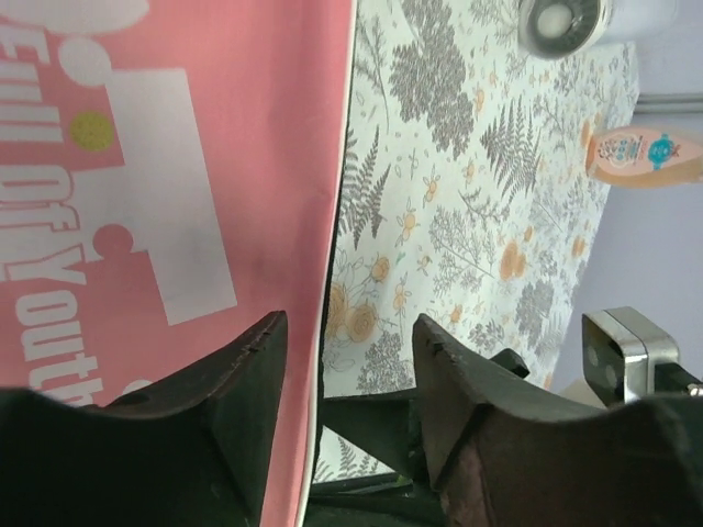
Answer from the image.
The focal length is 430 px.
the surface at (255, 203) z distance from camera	7 in
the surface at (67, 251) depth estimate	5 in
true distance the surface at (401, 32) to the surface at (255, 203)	6 in
